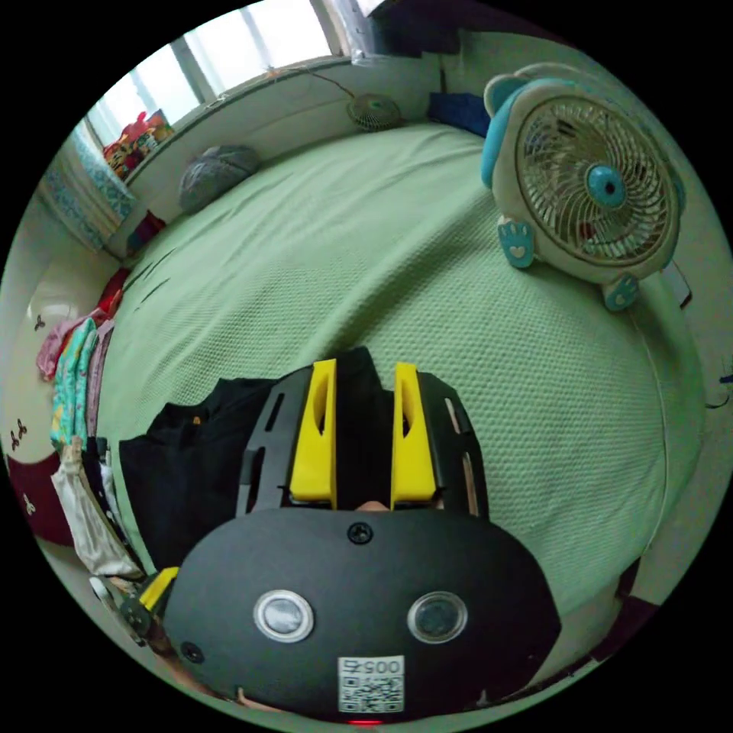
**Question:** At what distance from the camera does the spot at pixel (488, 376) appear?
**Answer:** Approx. 18.4 centimeters.

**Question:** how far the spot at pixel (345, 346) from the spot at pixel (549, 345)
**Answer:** Approx. 22.4 centimeters.

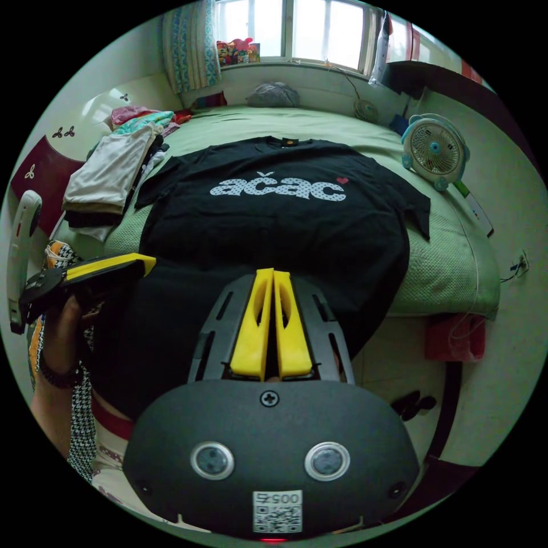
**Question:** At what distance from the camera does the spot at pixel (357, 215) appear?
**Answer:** Approx. 27.1 centimeters.

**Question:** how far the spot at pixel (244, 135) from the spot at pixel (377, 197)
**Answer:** Approx. 51.4 centimeters.

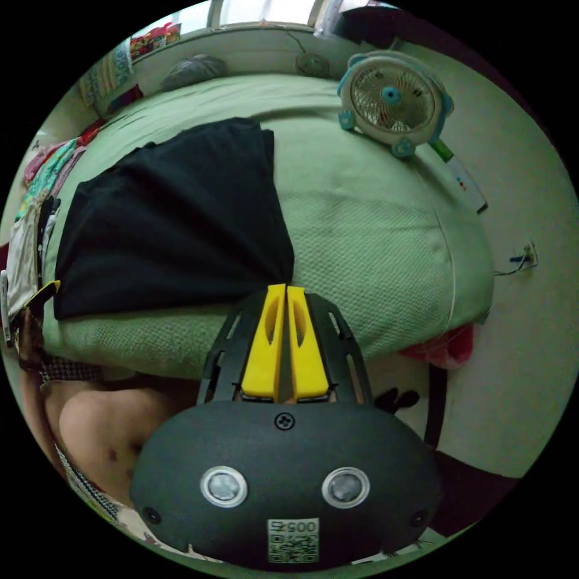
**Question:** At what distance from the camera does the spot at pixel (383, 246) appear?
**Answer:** Approx. 24.0 centimeters.

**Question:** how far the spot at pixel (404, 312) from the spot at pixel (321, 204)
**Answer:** Approx. 21.1 centimeters.

